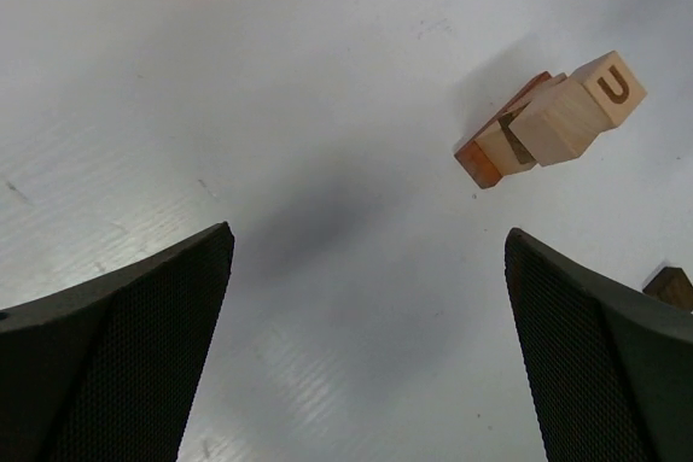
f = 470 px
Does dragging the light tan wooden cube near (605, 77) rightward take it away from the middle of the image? Yes.
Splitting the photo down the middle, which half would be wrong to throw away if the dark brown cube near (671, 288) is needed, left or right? Right.
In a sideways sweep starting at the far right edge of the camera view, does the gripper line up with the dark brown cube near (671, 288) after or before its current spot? Before.
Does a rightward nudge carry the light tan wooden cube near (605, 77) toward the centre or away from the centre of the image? Away from the centre.
